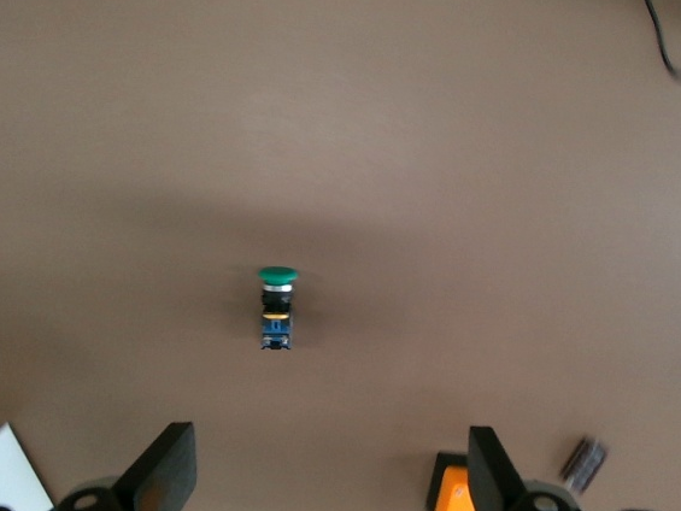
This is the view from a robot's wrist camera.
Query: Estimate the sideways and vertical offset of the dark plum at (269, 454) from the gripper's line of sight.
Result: I can't see the dark plum here.
Query: Move the end effector until it points at the orange box at (451, 506) — how far in each direction, sideways and vertical?
Result: Right: 10.4 centimetres; down: 23.3 centimetres.
